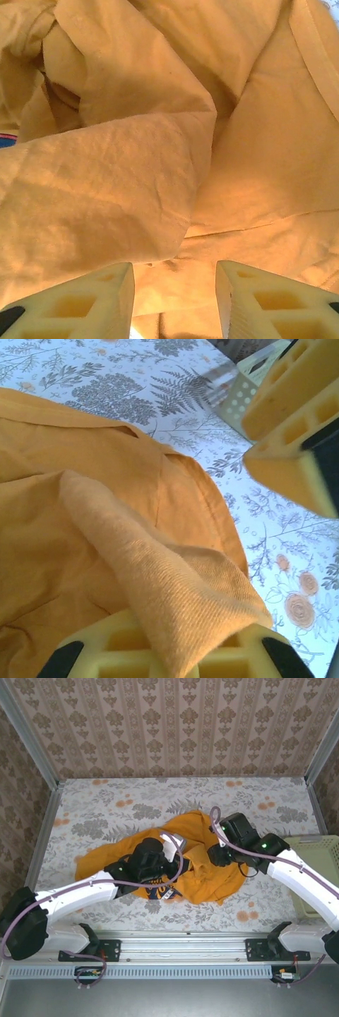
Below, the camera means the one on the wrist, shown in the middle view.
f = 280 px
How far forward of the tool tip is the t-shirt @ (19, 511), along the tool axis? Along where the gripper points, the separation between its tips and the t-shirt @ (19, 511) is 13.1 centimeters.
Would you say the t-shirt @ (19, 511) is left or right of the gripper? With the gripper as reference, the t-shirt @ (19, 511) sits to the left.
